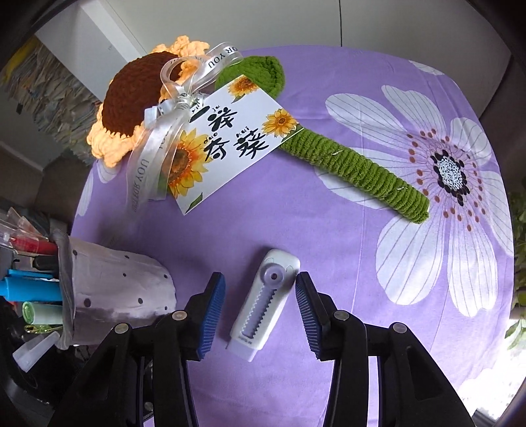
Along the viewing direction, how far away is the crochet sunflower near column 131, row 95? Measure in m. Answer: About 0.153 meters from the camera.
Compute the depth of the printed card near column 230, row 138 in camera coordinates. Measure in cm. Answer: Maybe 14.3 centimeters.
